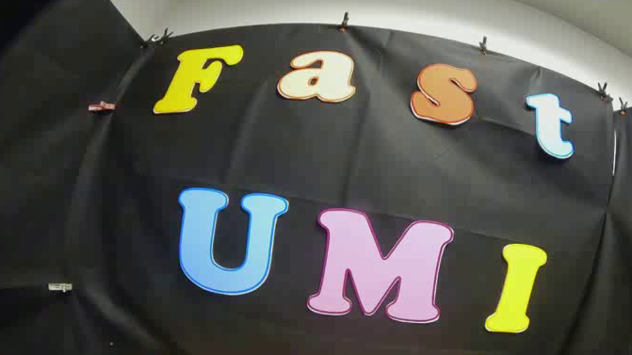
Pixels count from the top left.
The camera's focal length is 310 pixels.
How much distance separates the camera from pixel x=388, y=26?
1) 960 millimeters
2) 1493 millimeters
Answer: 1)
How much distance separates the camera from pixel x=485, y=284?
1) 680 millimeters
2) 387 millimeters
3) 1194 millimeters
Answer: 1)
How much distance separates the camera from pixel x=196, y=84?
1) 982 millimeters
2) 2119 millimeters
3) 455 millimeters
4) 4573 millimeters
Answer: 1)
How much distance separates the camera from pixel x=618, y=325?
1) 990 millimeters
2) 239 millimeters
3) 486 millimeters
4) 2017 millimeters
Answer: 3)
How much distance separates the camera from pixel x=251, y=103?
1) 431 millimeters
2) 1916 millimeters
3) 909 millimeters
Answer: 3)
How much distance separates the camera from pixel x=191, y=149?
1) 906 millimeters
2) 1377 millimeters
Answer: 1)
